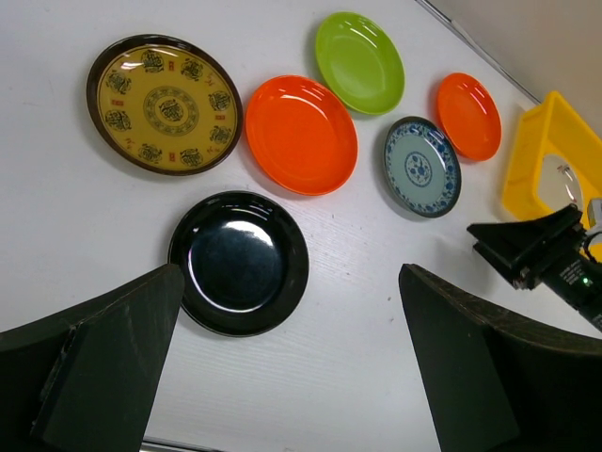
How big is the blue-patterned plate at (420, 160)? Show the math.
Real span ≈ 14.9 cm
Opposite edges: (405, 117), (438, 216)
Apparent span = √((438 - 405)² + (216 - 117)²) = 104 px
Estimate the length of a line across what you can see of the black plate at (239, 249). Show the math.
Real span ≈ 14.8 cm
Opposite edges: (220, 194), (261, 332)
Apparent span = √((261 - 220)² + (332 - 194)²) = 144 px
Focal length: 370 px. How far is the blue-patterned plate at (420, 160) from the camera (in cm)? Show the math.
Depth = focal length · real span / apparent span = 370 · 14.9 / 104 = 53.0 cm
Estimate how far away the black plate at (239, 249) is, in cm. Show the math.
Depth = focal length · real span / apparent span = 370 · 14.8 / 144 = 38.0 cm
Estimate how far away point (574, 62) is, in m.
0.663
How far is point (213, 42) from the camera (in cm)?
41.6
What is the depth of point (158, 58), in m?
0.377
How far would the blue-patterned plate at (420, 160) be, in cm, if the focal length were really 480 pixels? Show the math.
Depth = focal length · real span / apparent span = 480 · 14.9 / 104 = 68.8 cm
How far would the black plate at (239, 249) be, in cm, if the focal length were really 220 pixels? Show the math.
Depth = focal length · real span / apparent span = 220 · 14.8 / 144 = 22.6 cm
